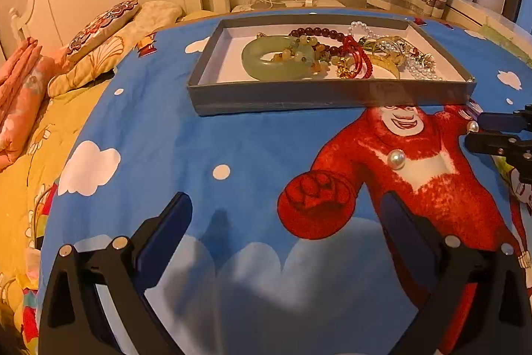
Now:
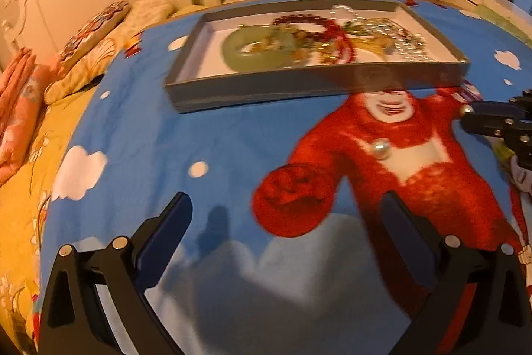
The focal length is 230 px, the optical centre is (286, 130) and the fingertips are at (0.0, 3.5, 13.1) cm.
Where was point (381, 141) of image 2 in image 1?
[396, 152]
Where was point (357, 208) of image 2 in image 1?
[376, 214]
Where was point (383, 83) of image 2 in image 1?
[396, 98]
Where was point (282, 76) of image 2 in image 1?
[303, 87]
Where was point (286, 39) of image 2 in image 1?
[306, 51]
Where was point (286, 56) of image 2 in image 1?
[306, 67]
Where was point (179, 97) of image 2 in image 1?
[200, 100]
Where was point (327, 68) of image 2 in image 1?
[345, 81]
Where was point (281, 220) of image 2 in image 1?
[305, 224]
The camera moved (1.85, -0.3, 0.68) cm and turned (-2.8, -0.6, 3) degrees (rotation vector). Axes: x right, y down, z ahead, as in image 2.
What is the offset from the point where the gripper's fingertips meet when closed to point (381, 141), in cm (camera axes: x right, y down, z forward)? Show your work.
Match in image 1: (396, 152)
Lens distortion: too large to triangulate
Estimated depth ~ 14.5 cm
Right of the camera ~ 6.4 cm
Down from the camera ~ 0.7 cm
Offset = (right, down, depth) - fingertips = (6.4, 0.7, 14.5) - (0.0, 3.5, 13.1) = (6.4, -2.8, 1.4) cm
Between the fingers? no
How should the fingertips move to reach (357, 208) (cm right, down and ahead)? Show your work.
Match in image 1: (376, 214)
Lens distortion: too large to triangulate
Estimated depth ~ 12.6 cm
Right of the camera ~ 4.2 cm
Down from the camera ~ 4.7 cm
Offset = (right, down, depth) - fingertips = (4.2, 4.7, 12.6) - (0.0, 3.5, 13.1) = (4.2, 1.2, -0.5) cm
Between the fingers? maybe
